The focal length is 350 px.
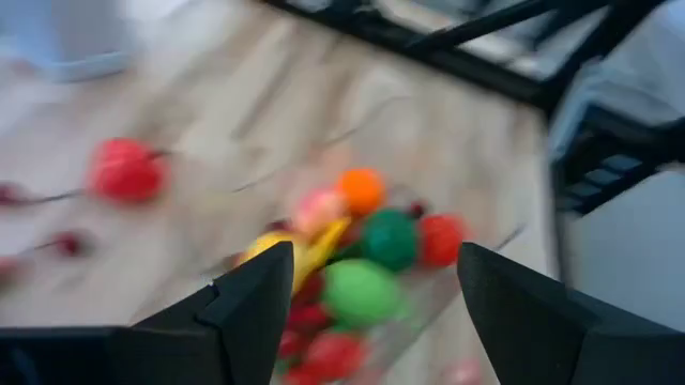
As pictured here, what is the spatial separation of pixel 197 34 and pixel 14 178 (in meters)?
0.286

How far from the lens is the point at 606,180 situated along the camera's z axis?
62.7 cm

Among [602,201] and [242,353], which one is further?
[602,201]

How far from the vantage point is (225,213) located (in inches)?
13.76

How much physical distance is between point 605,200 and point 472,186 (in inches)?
15.49

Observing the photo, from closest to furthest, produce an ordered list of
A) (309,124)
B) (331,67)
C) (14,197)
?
(14,197), (309,124), (331,67)

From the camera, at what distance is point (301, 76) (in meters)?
0.489

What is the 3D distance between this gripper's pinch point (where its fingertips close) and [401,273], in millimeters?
259

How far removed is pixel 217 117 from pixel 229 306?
1.279 ft

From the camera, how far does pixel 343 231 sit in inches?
12.81

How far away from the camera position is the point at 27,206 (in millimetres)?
307

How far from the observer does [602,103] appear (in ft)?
1.947

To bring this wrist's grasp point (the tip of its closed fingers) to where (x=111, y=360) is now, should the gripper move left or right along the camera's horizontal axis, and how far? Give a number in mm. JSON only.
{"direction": "left", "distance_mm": 35}

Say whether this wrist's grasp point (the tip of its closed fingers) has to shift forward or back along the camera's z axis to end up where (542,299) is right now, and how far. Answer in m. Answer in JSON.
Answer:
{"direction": "back", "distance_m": 0.042}

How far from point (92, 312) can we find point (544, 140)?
0.606 metres

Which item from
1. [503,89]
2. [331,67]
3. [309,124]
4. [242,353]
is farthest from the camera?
[503,89]

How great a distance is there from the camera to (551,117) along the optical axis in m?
0.559

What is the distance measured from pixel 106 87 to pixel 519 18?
53.5 centimetres

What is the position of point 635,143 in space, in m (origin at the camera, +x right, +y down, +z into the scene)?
(0.480, -0.087, 0.568)

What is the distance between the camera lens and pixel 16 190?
0.313 metres

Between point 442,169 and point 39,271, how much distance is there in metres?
0.428

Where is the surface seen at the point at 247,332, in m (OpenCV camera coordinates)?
(-0.020, 0.028, 0.071)

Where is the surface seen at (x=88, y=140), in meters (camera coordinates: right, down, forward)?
(-0.268, -0.058, 0.357)

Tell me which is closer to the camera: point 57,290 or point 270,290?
point 270,290

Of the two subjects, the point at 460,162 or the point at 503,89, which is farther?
the point at 503,89

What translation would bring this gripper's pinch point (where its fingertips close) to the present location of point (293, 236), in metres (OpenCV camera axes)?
(-0.052, 0.014, 0.175)

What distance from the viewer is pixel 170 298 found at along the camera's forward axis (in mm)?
294
